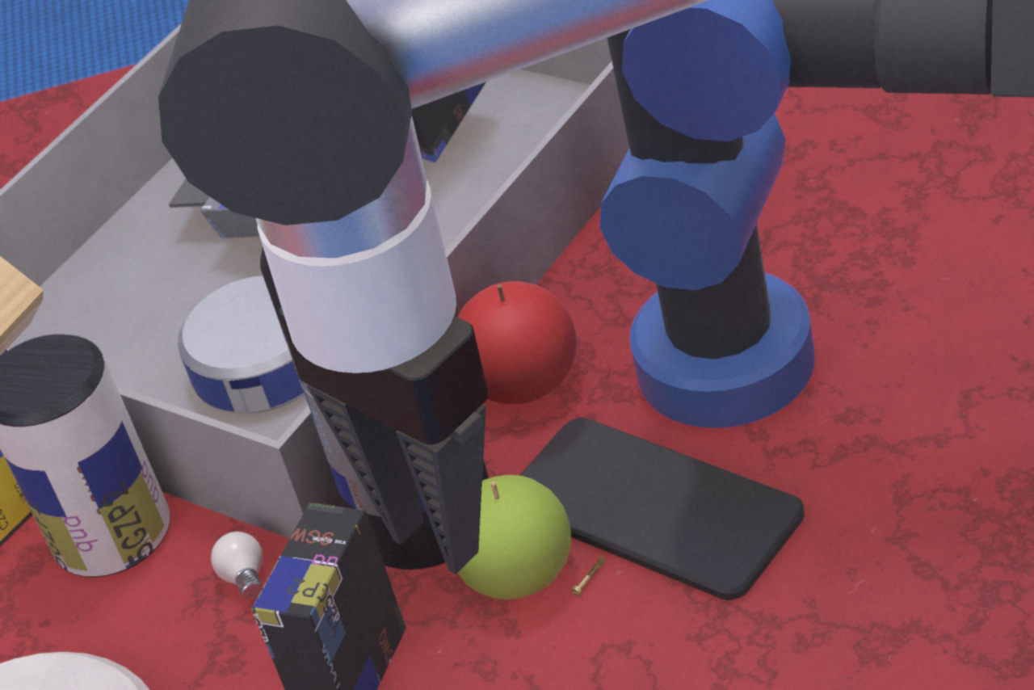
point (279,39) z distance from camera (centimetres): 73
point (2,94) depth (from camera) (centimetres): 324
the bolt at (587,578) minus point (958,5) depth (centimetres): 16
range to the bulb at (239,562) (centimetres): 113
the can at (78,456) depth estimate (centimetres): 111
